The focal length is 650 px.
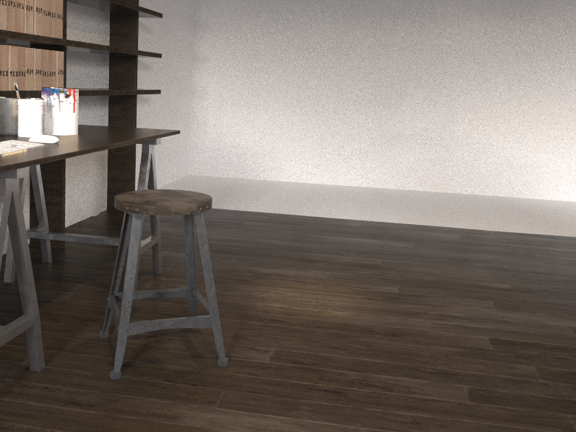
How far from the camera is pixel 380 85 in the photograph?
579 cm

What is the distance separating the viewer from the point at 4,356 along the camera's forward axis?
210 cm

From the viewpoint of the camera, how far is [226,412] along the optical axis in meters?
1.85

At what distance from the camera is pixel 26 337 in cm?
197

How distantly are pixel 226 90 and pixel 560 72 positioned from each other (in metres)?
2.93

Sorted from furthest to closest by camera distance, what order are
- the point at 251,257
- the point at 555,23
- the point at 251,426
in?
1. the point at 555,23
2. the point at 251,257
3. the point at 251,426

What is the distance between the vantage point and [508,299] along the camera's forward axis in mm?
2944

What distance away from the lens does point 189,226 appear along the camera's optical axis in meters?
2.29

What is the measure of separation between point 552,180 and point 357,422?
4503 millimetres

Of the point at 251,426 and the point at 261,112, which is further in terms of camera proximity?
the point at 261,112

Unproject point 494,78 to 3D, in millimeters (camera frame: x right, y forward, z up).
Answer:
(1787, 5631, 1191)

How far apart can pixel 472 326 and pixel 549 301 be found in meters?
0.56

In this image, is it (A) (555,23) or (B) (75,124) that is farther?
(A) (555,23)

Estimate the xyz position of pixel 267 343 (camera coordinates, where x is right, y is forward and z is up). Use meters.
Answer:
(-0.07, 2.32, -0.44)

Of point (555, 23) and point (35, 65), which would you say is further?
point (555, 23)

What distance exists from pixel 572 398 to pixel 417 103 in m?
4.04

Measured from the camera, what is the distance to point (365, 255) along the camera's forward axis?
11.7 feet

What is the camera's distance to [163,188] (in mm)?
5389

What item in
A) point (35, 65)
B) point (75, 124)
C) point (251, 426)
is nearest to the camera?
point (251, 426)

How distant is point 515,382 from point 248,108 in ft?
14.1

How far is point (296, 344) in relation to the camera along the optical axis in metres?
2.32

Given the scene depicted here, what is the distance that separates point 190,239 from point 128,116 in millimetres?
2202

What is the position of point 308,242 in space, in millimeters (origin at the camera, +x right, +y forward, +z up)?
(118, 3794, -148)
